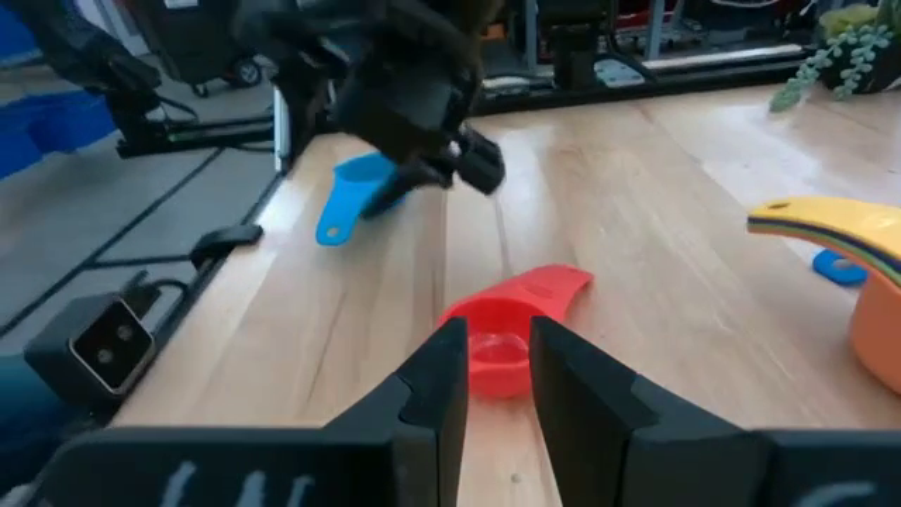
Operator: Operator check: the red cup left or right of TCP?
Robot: right
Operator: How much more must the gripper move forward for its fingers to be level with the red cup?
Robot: approx. 13.4 cm
